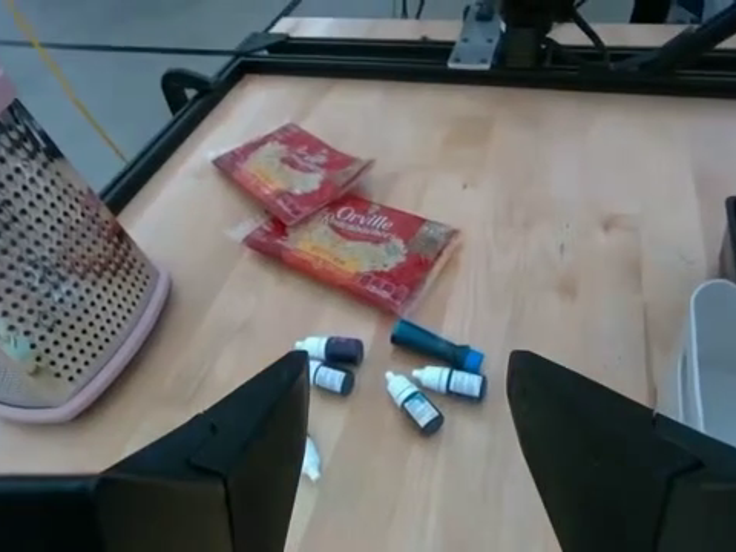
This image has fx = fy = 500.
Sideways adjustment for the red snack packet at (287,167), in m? Left by 0.085m.
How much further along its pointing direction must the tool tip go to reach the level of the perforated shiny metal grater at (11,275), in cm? 17.1cm.
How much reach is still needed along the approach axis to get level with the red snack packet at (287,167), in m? 0.403m.
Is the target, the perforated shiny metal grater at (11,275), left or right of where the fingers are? Left.
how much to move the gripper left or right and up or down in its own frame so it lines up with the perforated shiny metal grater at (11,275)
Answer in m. Left by 0.213m, down by 0.038m.
